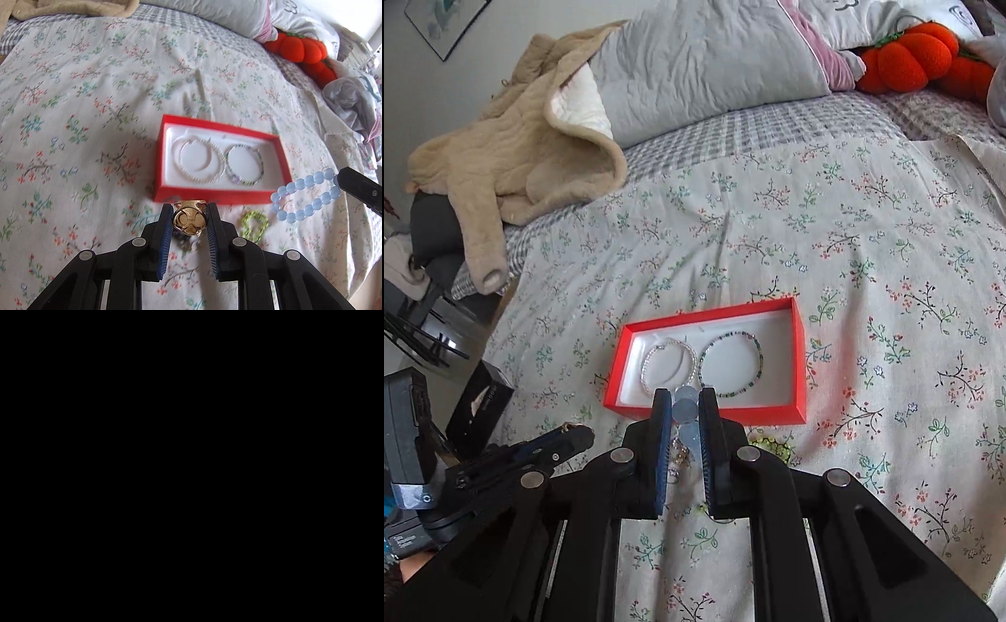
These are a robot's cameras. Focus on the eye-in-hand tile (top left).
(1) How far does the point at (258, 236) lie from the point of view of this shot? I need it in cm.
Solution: It's about 22.6 cm away.
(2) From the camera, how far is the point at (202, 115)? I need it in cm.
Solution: That's 29.7 cm.
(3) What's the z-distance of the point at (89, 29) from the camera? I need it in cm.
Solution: About 29.8 cm from the camera.
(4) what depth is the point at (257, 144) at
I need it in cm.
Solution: It's 25.2 cm away.
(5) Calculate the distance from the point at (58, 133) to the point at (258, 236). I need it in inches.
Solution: 12.7 in
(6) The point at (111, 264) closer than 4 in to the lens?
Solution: yes
